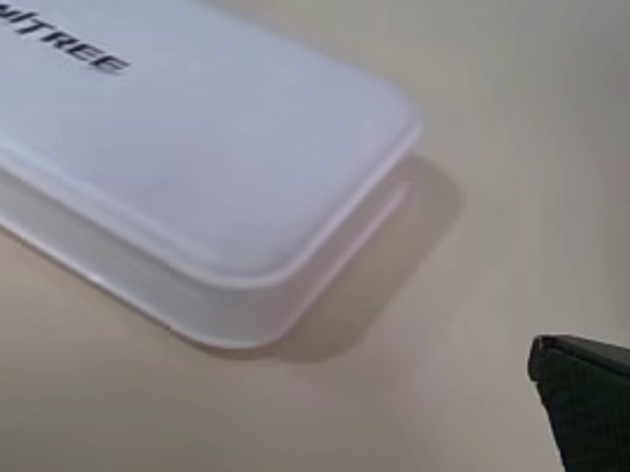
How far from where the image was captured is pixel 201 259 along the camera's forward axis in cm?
17.5

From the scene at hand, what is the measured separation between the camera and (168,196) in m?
0.183

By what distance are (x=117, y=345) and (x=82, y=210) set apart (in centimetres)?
3.1

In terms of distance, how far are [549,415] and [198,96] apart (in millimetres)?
125

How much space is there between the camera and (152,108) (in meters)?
0.201

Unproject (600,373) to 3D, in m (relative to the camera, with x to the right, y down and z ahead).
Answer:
(0.027, 0.013, 0.093)

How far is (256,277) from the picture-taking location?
0.176 meters

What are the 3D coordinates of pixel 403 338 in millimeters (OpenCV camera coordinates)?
(19, 23, 206)

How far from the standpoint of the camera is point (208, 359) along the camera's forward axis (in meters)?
0.193

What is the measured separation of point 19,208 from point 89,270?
0.021 meters

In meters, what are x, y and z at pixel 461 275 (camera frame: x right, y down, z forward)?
(0.033, 0.010, 0.222)

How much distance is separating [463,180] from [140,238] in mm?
100

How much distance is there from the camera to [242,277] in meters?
0.175

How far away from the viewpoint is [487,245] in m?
0.231

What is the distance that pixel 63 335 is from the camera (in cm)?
19.2

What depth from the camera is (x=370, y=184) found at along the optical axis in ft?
0.656
